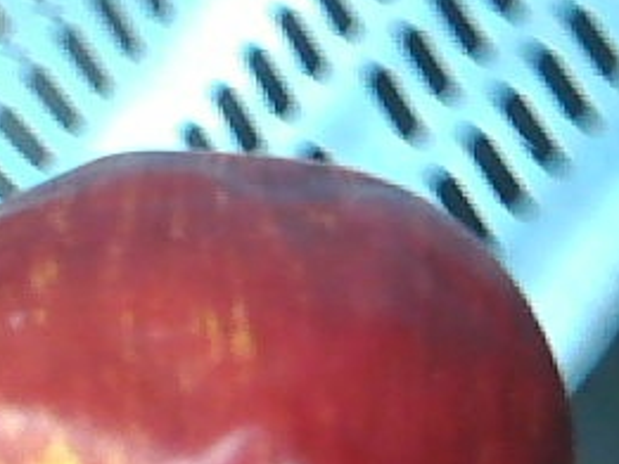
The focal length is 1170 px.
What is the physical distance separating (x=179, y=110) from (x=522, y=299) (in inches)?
11.21

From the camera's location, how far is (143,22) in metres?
0.378

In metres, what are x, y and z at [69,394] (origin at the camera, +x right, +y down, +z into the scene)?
(-0.019, 0.013, 0.092)

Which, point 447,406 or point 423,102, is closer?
point 447,406

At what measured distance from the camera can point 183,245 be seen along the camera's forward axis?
0.335ft

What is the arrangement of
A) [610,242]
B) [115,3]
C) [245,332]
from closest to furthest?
[245,332]
[610,242]
[115,3]

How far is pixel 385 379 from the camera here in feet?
0.316

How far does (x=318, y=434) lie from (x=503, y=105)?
324 millimetres

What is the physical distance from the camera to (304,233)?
0.344 feet

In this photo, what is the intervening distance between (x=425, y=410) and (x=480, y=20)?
1.059 feet

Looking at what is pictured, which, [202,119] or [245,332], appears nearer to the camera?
[245,332]

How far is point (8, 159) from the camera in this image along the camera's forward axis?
34.6 cm

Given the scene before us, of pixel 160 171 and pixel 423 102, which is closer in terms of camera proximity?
pixel 160 171

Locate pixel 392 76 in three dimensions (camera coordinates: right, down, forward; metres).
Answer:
(0.028, -0.052, 0.406)

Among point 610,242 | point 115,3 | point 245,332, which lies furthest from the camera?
point 115,3

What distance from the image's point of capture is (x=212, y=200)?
0.107 meters

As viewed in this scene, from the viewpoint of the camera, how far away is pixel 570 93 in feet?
1.325

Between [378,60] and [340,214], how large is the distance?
0.303 m

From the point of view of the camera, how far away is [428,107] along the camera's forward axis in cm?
40.2

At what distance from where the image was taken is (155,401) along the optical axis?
3.62 inches

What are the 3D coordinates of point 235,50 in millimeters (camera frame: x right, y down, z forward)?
(-24, -61, 401)
